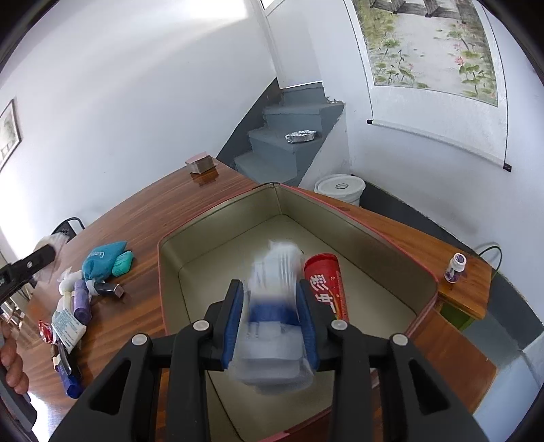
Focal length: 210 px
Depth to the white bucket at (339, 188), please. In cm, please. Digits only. 115.1
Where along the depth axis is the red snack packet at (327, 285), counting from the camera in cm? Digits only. 16.0
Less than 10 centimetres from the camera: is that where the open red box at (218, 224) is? No
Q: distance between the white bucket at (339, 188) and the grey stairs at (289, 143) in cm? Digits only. 42.4
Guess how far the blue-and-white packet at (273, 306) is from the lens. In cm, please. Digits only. 10.8
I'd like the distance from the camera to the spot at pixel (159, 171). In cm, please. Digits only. 169.6
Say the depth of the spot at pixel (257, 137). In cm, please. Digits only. 165.6
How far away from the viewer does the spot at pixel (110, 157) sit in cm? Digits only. 141.7
